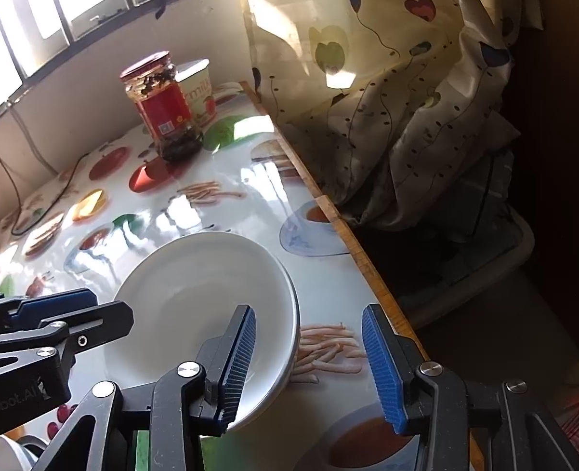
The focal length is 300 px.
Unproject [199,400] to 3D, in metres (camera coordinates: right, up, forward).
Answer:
(-0.025, -0.045, 0.070)

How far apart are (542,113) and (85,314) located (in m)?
0.817

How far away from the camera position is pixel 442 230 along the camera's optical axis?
51.9 centimetres

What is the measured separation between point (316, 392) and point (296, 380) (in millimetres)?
14

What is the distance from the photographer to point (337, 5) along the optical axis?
11.37 inches

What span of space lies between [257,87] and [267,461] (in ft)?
1.660

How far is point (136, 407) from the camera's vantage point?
0.065 m

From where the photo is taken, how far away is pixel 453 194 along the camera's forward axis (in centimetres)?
46.3

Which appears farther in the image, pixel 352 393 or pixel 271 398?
pixel 352 393

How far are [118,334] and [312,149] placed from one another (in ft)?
1.397

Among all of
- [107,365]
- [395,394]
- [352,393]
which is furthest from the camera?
[352,393]

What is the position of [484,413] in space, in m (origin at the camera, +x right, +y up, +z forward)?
(0.053, -0.049, 0.057)

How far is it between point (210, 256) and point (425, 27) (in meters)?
0.434

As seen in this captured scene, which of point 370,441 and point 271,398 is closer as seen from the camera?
point 271,398

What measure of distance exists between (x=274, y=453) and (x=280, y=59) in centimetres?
47.6

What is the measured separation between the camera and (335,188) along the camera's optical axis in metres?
0.468

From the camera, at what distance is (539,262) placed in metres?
0.594

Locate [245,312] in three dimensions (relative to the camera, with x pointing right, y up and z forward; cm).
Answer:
(-1.7, -2.9, 11.0)

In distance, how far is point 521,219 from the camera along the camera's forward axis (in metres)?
0.535

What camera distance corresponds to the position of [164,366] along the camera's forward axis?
138 mm

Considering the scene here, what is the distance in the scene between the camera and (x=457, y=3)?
25.4 cm

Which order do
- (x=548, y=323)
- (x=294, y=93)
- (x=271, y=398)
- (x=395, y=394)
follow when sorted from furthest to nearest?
(x=548, y=323)
(x=294, y=93)
(x=271, y=398)
(x=395, y=394)

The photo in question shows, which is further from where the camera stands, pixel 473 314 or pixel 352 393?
pixel 473 314
